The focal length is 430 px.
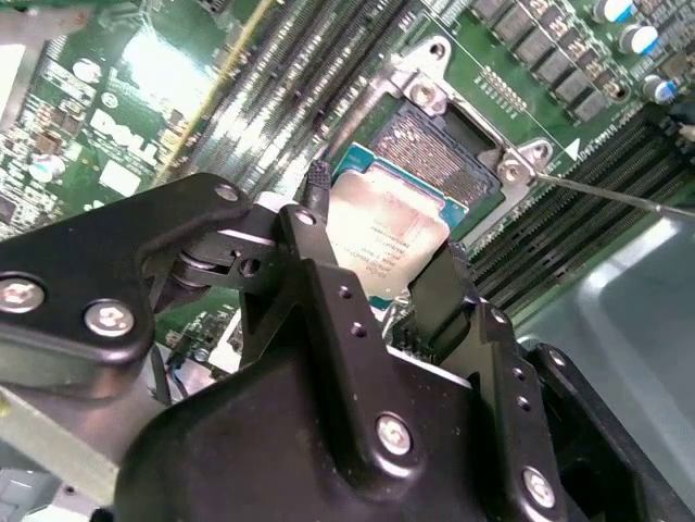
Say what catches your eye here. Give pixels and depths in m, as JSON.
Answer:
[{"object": "cpu", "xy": [380, 228], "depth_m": 0.143}, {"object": "open socket", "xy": [434, 143], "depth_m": 0.162}]

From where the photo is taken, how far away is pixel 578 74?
144 mm

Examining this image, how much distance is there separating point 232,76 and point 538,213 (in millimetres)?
130

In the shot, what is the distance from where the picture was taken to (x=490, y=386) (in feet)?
0.287

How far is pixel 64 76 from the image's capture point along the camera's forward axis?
0.154 m

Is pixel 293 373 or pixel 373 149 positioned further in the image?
pixel 373 149

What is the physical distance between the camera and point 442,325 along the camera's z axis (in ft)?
0.425

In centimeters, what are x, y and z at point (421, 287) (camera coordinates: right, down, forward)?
(2.6, 1.0, 15.0)

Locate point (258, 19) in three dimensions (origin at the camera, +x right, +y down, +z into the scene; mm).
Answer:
(-29, -79, 141)

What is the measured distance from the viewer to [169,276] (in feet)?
0.318

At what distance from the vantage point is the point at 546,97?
15.5cm

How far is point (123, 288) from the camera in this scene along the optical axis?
0.067 meters

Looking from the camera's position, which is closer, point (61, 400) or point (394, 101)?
point (61, 400)

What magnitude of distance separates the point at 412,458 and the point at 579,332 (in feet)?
0.506

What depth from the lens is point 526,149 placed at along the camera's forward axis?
6.45 inches

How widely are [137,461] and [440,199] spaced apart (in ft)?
0.377

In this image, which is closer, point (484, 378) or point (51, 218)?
point (484, 378)

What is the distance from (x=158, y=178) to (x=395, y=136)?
0.097m
